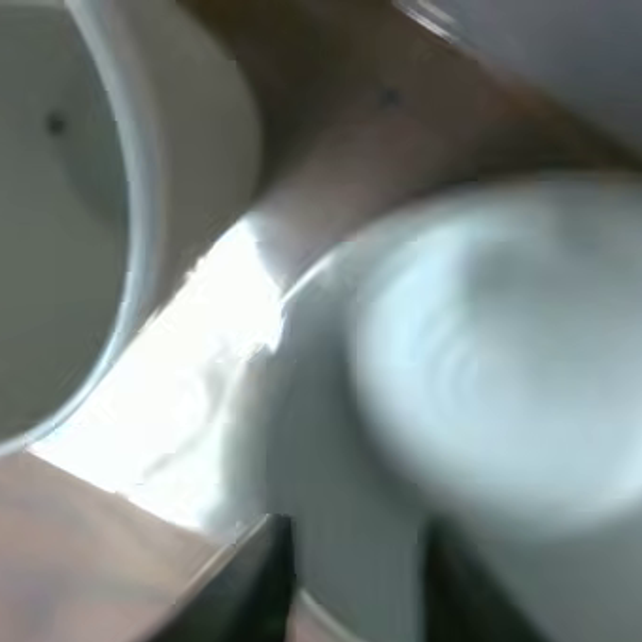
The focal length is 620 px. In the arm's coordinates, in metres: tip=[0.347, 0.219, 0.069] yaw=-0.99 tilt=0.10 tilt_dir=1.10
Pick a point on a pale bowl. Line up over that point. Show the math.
Pale bowl: at (546, 378)
Where the gripper would land: (365, 379)
Error right in the image ≈ 0.046 m
Error up in the image ≈ 0.003 m
Image right, in the arm's axes = (cos(yaw), sin(yaw)) = (cos(-0.99), sin(-0.99)) = (0.549, -0.836)
Image up, in the arm's axes = (-sin(yaw), cos(yaw)) = (0.836, 0.549)
Move = error right × image right + error up × image up = 0.046 × (0.549, -0.836) + 0.003 × (0.836, 0.549) = (0.028, -0.037) m
Goal = tip + move = (0.347, 0.219) + (0.028, -0.037) = (0.375, 0.182) m
Distance to move = √(0.028² + (-0.037)²) = 0.046 m
Lined up before moving (within 0.02 m)? 0.046 ≥ 0.02, so no
